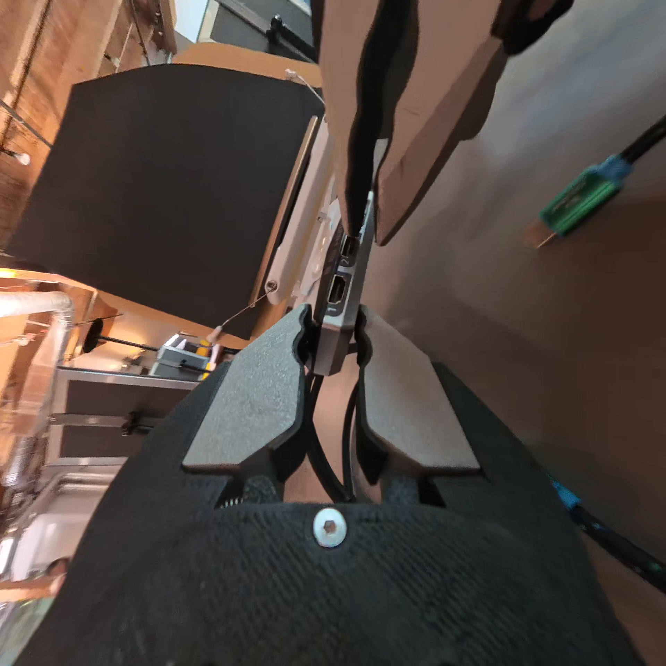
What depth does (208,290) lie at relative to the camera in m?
0.30

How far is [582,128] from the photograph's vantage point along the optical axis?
0.489 ft

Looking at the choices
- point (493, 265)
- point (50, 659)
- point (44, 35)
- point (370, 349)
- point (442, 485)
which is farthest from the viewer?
point (44, 35)

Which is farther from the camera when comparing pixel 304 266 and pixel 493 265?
pixel 304 266

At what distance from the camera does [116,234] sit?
1.107ft

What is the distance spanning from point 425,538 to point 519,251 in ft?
0.54

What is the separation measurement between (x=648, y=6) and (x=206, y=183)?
0.35 metres

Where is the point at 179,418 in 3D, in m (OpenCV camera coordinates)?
(-0.041, 0.023, 0.074)

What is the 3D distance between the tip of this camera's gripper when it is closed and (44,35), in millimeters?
5767

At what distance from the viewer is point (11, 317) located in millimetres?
3841

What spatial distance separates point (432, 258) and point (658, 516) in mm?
181

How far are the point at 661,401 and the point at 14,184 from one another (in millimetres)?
5760

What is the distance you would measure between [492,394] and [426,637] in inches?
5.16

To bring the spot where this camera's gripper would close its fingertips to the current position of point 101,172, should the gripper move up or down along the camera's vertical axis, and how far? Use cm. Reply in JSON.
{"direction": "up", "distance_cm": 19.5}

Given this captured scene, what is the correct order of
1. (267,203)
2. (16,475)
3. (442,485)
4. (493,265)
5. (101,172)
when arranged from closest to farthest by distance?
1. (442,485)
2. (493,265)
3. (267,203)
4. (101,172)
5. (16,475)

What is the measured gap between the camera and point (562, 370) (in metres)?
0.12

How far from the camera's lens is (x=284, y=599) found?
0.04 metres

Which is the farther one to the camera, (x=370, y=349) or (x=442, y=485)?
(x=370, y=349)

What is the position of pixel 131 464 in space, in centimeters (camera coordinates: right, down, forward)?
(-4.6, 3.0, 6.4)

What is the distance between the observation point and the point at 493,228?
0.593 feet

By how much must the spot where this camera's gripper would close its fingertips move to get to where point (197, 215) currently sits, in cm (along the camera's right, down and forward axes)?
(-15.3, -11.8, 16.3)

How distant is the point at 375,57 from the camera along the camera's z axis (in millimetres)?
97

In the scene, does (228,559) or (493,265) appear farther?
(493,265)

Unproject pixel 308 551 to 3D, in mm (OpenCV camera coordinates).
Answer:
(-4, 37, 47)

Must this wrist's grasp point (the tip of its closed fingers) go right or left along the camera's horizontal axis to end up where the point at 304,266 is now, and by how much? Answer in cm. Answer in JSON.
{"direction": "left", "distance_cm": 5.9}

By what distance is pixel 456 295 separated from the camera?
191mm

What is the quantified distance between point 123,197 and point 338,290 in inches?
14.79
